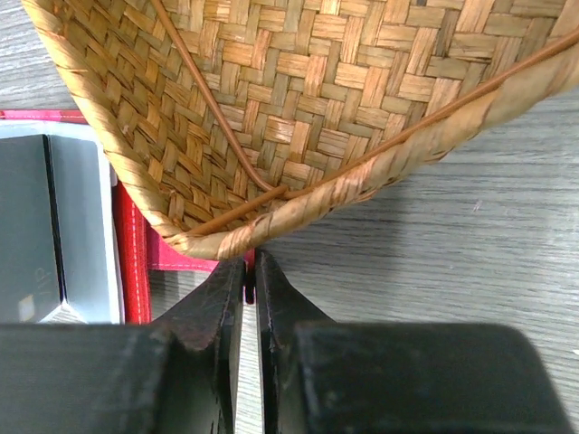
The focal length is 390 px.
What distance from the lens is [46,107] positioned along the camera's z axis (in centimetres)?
17.5

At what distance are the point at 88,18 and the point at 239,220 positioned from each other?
0.226 feet

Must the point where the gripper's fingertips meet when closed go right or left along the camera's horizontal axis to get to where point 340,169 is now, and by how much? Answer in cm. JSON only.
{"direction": "right", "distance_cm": 3.2}

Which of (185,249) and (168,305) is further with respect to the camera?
(168,305)

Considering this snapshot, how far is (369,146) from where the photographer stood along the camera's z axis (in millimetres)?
124

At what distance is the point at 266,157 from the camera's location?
13.8 cm

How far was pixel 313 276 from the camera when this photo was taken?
0.146m

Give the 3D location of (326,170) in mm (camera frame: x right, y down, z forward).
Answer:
(12, -15, 131)

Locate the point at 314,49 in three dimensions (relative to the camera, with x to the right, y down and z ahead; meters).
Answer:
(0.008, -0.053, 0.123)

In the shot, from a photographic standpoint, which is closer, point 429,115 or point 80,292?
point 429,115

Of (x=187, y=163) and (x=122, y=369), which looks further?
(x=187, y=163)

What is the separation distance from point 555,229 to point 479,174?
0.025 metres

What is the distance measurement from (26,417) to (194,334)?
4.5 centimetres

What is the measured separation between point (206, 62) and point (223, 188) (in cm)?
4.7

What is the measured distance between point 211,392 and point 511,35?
0.362 feet

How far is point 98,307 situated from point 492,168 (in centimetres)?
16.3

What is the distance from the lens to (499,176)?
116mm

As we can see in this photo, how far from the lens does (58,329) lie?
33mm

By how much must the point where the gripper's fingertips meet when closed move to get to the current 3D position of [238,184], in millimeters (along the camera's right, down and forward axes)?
(-2, -29, -14)

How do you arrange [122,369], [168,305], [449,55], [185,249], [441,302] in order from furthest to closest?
1. [168,305]
2. [441,302]
3. [449,55]
4. [185,249]
5. [122,369]

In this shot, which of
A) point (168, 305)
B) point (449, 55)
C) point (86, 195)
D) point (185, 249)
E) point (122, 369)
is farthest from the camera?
point (168, 305)

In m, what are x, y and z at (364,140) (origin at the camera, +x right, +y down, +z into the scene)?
(0.023, -0.024, 0.124)

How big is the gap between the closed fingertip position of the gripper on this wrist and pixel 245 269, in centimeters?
0.7

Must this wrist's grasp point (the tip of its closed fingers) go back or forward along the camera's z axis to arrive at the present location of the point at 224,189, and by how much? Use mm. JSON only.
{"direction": "back", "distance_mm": 21}

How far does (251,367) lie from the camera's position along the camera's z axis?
168 mm

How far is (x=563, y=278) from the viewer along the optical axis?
4.59 inches

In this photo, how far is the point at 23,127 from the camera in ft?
0.490
